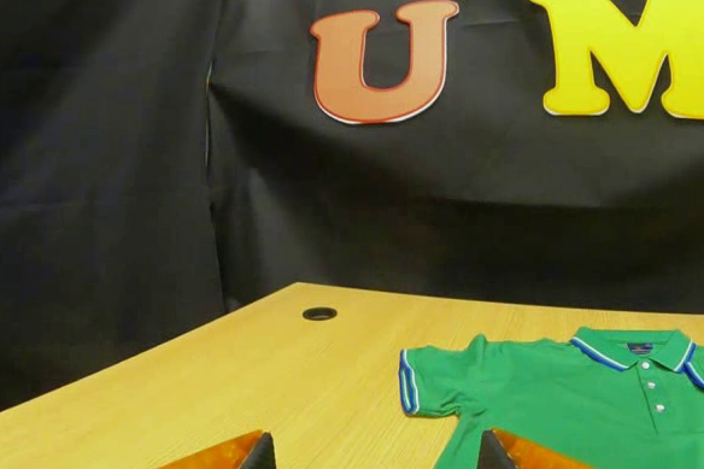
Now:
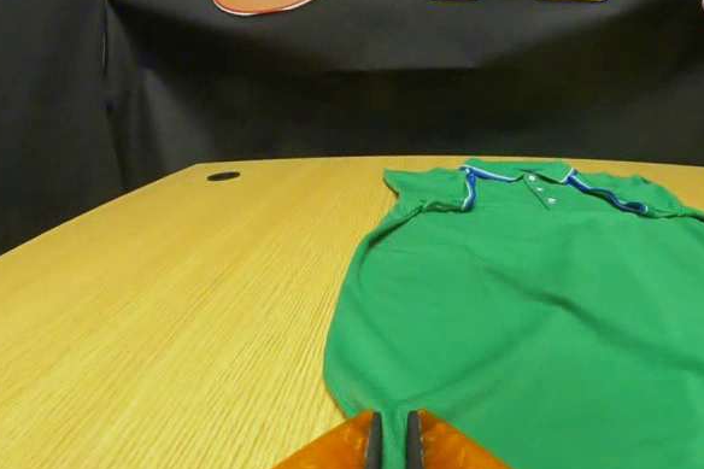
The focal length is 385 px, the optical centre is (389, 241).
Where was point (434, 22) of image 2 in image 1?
[556, 147]
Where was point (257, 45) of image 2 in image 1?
[364, 159]
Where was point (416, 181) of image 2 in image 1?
[520, 356]
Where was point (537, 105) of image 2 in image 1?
[664, 249]
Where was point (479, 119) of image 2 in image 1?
[600, 265]
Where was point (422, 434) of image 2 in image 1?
on the gripper
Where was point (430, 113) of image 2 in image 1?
[549, 256]
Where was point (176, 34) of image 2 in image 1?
[280, 135]
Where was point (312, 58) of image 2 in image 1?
[424, 183]
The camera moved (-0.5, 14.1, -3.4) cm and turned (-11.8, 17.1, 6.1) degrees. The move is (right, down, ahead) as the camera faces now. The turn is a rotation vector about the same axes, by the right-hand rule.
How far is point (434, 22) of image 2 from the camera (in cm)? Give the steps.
Same point in image 1: (556, 147)
Lens distortion: too large to triangulate
Estimated depth: about 57.5 cm
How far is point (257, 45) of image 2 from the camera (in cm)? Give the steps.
Same point in image 1: (364, 159)
Lens distortion: too large to triangulate
Estimated depth: about 59.7 cm
